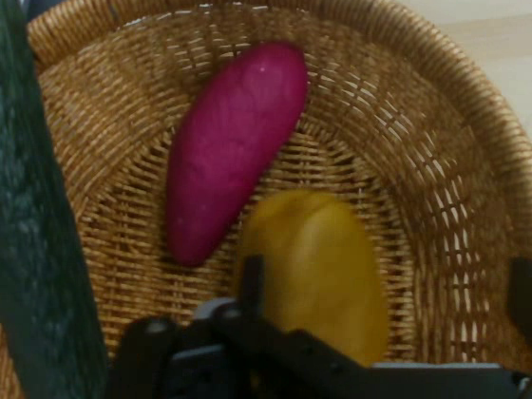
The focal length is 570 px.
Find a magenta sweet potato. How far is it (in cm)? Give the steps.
Position in the image: (231, 152)
Edges: (166, 235), (291, 45)
Size in the image = √((291 − 166)² + (235 − 45)²) = 227 px
Real size ≈ 10.4 cm
Depth = focal length × real size / size in the image = 570 × 10.4 / 227 = 26.1 cm
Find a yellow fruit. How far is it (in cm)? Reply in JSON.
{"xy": [318, 271], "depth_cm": 21.7}
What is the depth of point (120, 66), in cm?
28.4
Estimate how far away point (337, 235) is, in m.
0.229
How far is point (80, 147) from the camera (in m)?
0.293
